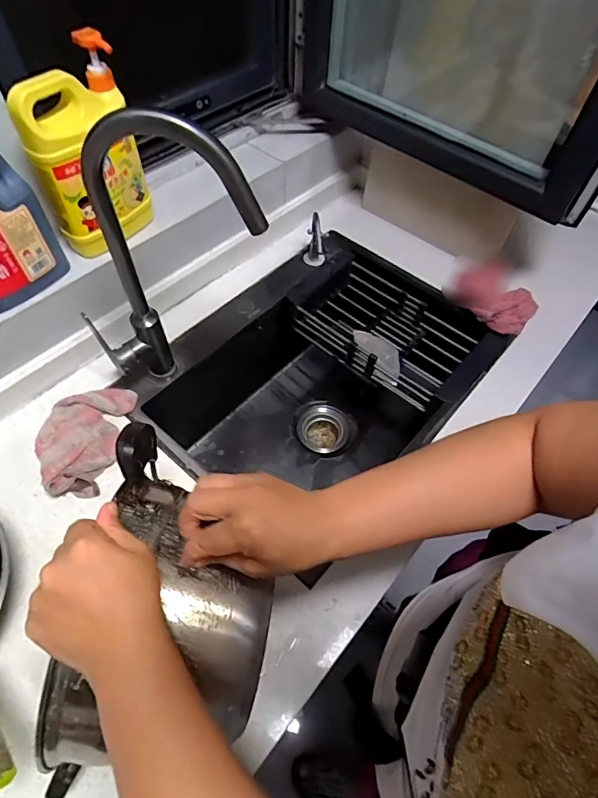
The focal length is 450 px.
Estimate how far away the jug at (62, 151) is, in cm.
63.0
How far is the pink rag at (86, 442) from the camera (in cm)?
66.7
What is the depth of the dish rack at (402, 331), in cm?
89.8
